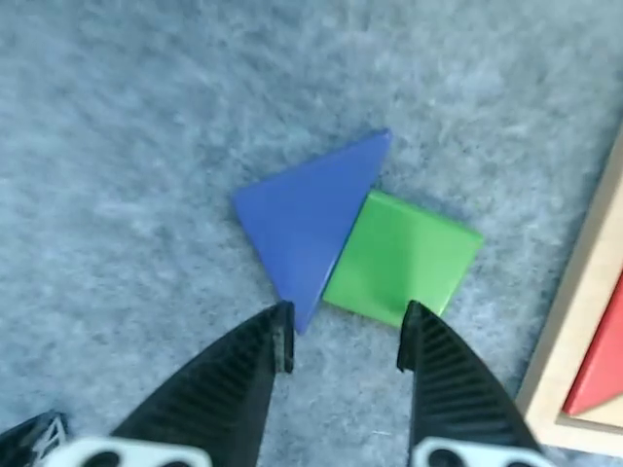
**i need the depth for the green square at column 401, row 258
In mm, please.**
Approximately 123 millimetres

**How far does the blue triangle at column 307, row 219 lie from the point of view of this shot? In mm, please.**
Approximately 121 millimetres

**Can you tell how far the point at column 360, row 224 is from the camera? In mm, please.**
Approximately 120 millimetres

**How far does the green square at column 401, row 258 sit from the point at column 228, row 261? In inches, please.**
Approximately 2.1 inches

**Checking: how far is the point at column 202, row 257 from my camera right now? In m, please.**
Approximately 0.136 metres

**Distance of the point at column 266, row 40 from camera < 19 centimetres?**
Yep

